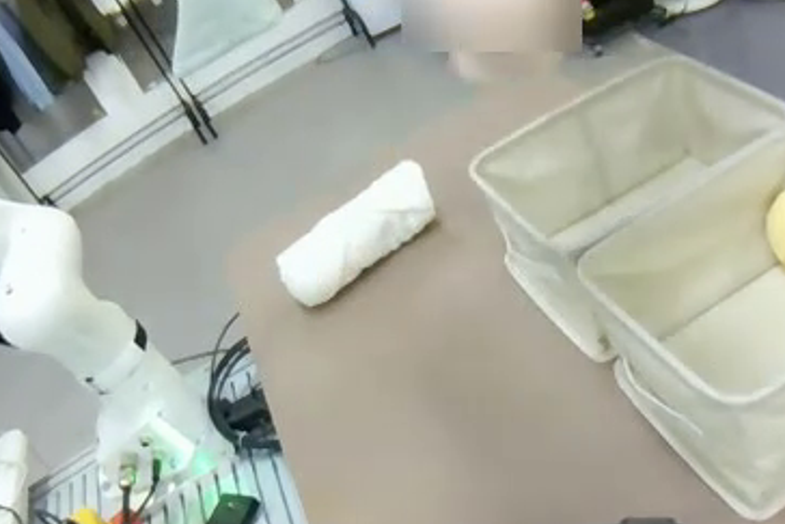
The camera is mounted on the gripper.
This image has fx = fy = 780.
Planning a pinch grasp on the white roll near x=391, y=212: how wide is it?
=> 8.1 centimeters.
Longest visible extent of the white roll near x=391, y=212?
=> 21.3 centimeters.
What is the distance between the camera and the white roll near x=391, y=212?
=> 94.8 centimeters.
